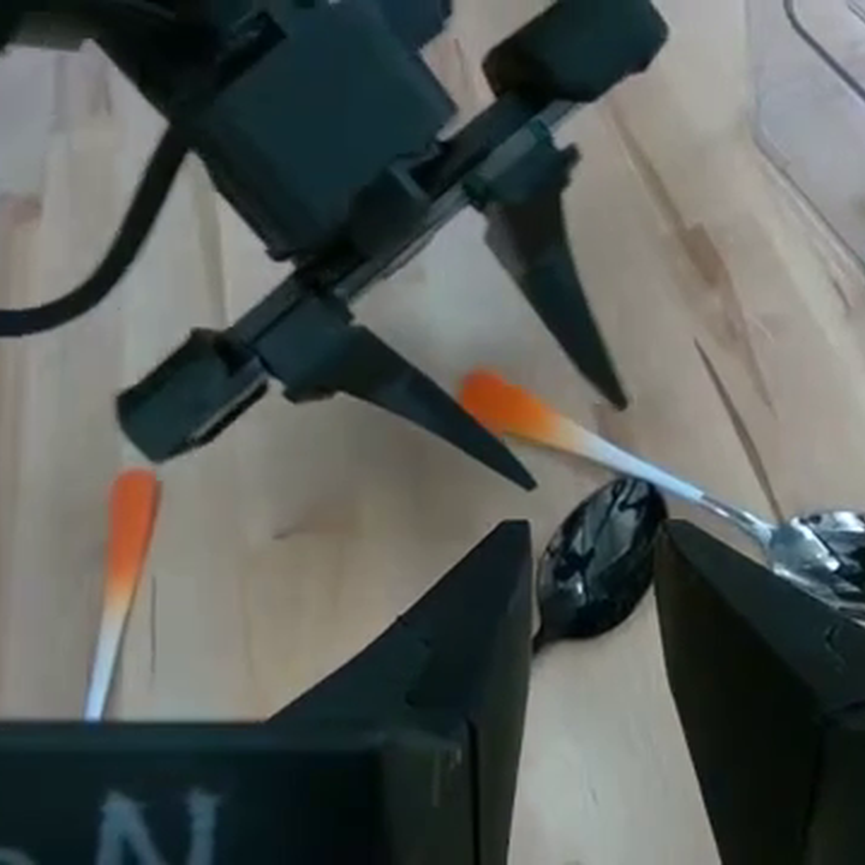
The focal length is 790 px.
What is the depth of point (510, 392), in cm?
28.6
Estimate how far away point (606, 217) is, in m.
0.321
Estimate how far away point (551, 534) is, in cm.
25.8
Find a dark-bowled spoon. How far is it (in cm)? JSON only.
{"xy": [597, 561], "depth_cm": 23.6}
